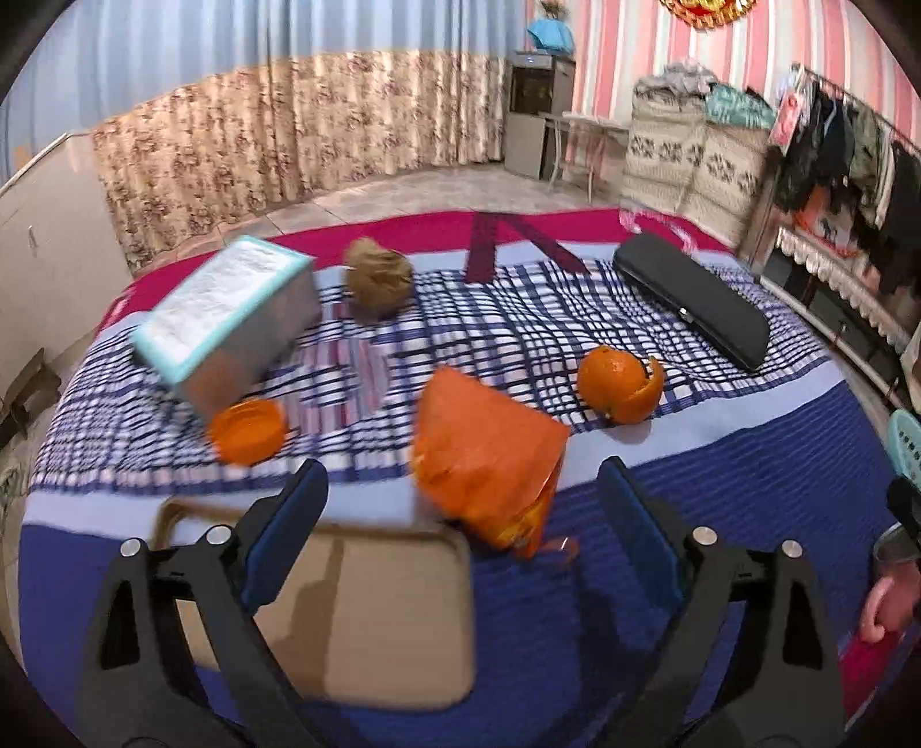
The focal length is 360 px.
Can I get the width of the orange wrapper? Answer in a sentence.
Measured across, the orange wrapper comes to 6.4 cm.
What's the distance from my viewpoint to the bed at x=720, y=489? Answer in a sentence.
In this image, the depth of the bed is roughly 14.3 cm.
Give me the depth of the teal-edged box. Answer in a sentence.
Measured from the camera, the teal-edged box is 15.5 cm away.
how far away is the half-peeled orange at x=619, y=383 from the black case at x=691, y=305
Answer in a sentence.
The segment joining the black case at x=691, y=305 and the half-peeled orange has a length of 13.1 cm.
